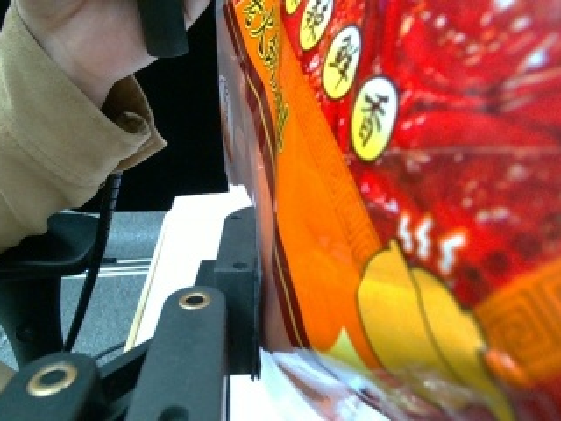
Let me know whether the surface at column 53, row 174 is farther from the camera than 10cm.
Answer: yes
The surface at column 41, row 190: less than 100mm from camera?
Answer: no
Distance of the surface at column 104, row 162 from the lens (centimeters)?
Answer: Maybe 26.5cm.
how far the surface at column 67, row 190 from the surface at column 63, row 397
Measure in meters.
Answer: I get 0.273m.
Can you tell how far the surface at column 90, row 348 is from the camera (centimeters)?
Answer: That's 112.9cm.
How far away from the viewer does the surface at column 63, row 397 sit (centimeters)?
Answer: Depth: 5.5cm.
